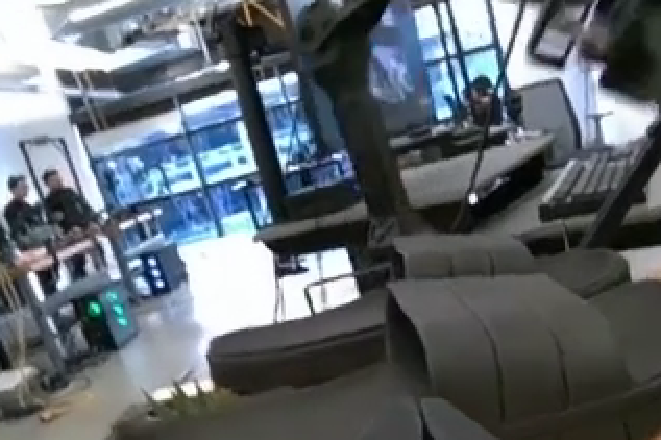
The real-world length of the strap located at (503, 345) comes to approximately 10.2 cm.
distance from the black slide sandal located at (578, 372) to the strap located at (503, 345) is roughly 3.1 cm
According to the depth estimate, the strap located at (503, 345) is 27.0 cm from the camera.
